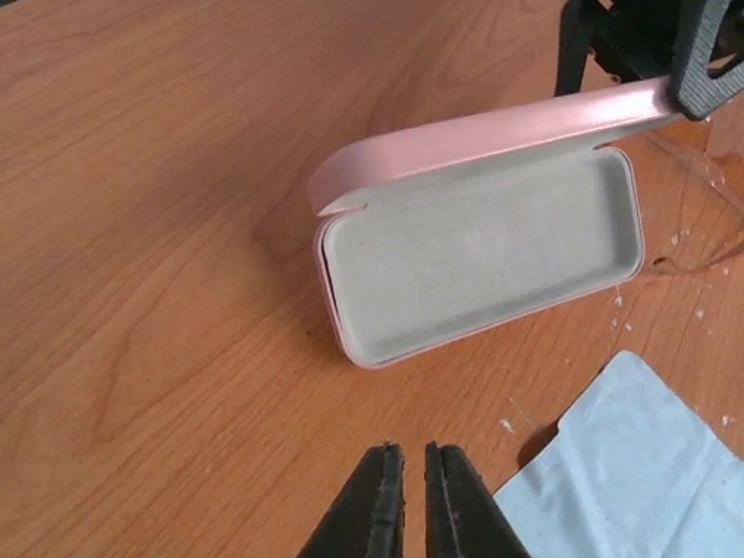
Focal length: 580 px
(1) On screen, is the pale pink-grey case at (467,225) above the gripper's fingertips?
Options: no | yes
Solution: yes
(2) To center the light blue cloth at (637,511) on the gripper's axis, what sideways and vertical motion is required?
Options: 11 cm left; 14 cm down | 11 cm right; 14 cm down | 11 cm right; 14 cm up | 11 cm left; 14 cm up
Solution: 11 cm right; 14 cm down
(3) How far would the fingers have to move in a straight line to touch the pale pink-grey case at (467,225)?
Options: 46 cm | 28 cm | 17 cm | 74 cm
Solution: 17 cm
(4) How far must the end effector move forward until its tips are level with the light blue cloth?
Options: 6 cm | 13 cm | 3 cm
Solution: 13 cm
